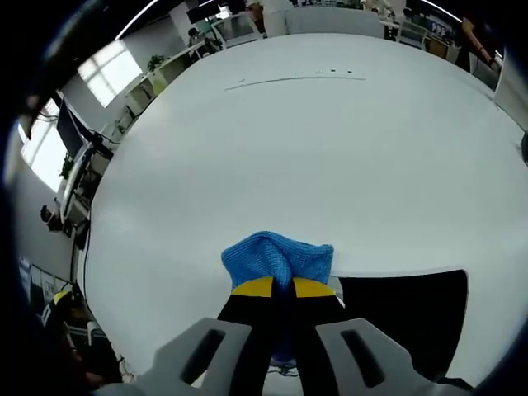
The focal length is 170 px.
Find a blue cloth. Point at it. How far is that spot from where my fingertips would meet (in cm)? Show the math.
Where the fingertips would meet: at (287, 271), depth ≈ 12.8 cm
Blue cloth: at (266, 253), depth ≈ 10.7 cm
Ahead = object depth - fingertip depth = 10.7 - 12.8 = -2.1 cm
Right of the fingertips ≈ -1.5 cm
Down from the fingertips ≈ -2.2 cm
Distance = √(ahead² + right² + down²) = √((-2.1)² + (-1.5)² + (-2.2)²) = 3.4 cm
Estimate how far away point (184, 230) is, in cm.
17.8
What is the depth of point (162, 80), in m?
2.284
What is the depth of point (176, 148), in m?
0.253
